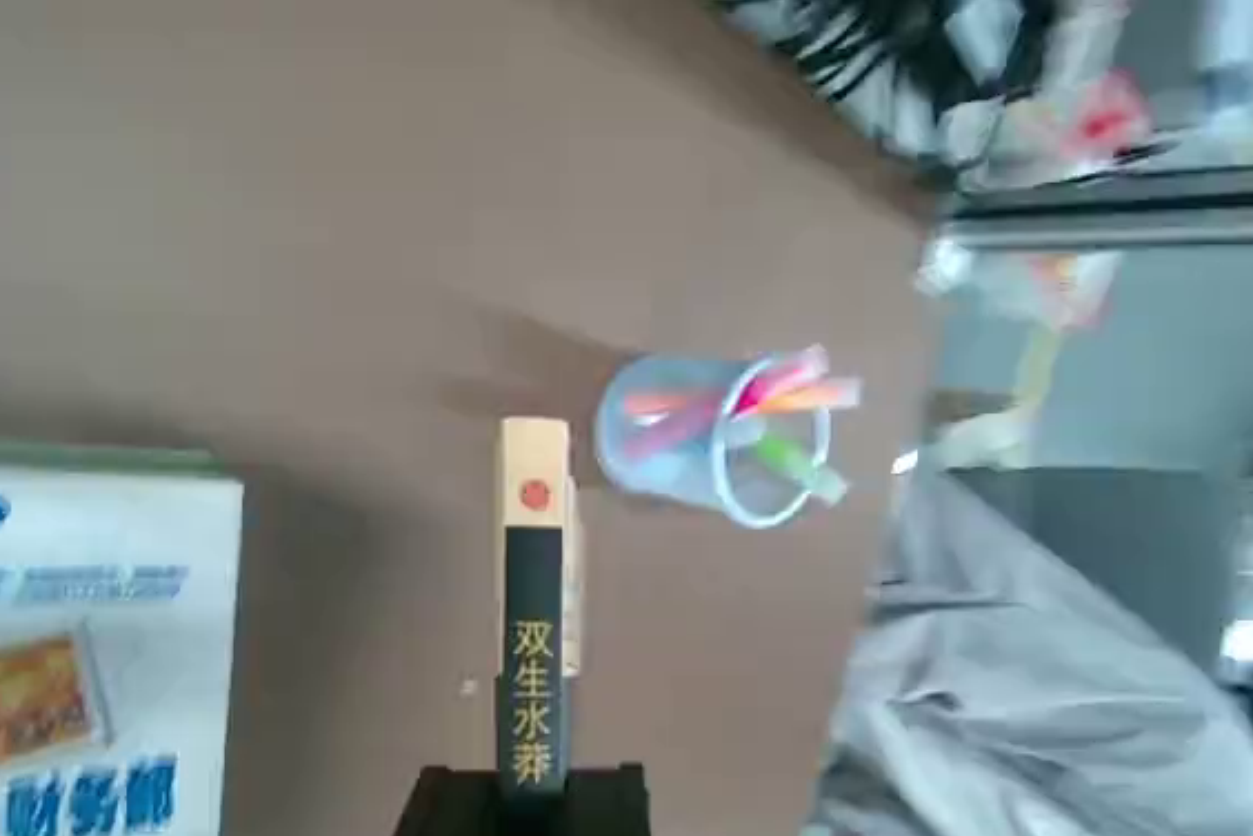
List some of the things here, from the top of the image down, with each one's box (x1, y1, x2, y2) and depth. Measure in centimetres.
1. clear plastic cup: [595, 347, 831, 529], 44.8 cm
2. pink marker: [624, 347, 826, 458], 44.2 cm
3. orange marker: [753, 378, 862, 414], 44.8 cm
4. green marker: [751, 434, 849, 507], 46.3 cm

